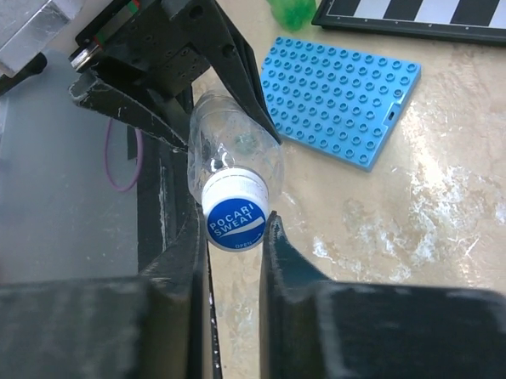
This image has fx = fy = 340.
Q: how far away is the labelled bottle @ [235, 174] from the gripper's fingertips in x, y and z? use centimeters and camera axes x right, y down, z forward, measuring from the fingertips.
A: [-0.1, -2.0, -0.3]
